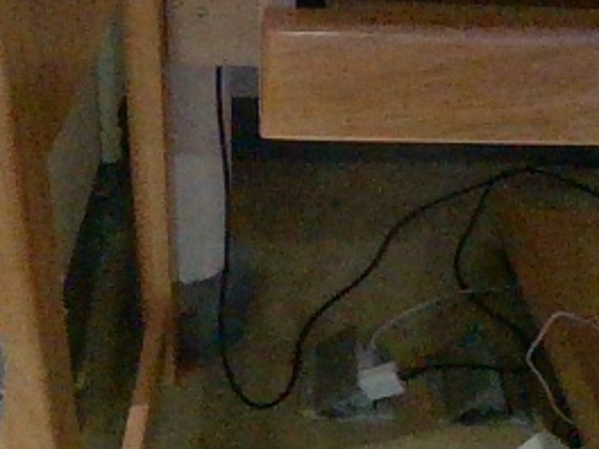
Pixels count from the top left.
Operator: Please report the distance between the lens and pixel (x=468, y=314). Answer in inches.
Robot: 48.6 inches
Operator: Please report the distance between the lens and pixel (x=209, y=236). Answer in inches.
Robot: 42.5 inches
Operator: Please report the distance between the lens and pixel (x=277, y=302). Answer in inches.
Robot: 48.6 inches
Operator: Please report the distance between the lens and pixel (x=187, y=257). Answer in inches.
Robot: 43.0 inches
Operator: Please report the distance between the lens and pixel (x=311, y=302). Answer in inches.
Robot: 48.7 inches
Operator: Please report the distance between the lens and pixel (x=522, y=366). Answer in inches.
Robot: 45.5 inches
